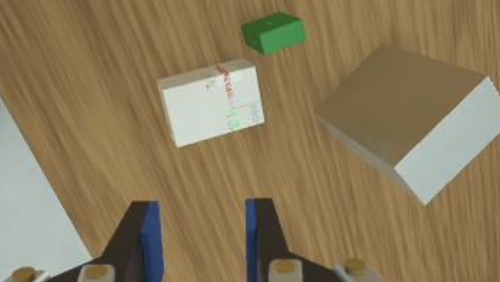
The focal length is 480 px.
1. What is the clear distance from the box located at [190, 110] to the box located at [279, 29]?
1.3cm
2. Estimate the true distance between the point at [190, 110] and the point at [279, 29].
10.4cm
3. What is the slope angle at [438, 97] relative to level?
90°
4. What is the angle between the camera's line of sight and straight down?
28°
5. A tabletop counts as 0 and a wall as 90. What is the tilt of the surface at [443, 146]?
0°
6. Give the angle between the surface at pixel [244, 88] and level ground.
0°
